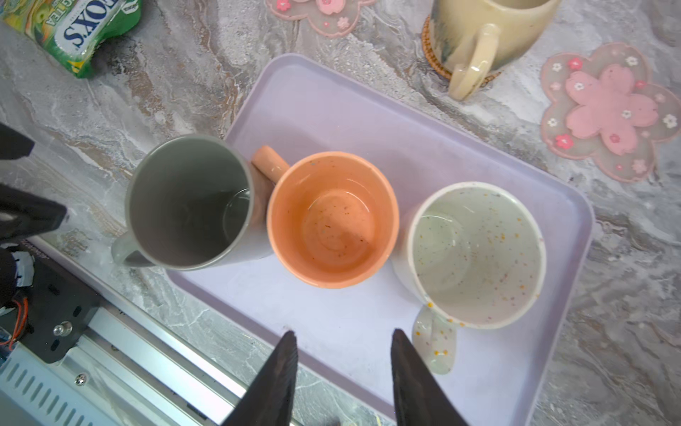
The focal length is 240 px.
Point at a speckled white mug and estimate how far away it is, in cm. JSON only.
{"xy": [475, 255], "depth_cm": 23.3}
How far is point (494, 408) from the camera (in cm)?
22.7
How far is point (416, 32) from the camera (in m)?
0.290
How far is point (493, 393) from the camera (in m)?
0.229
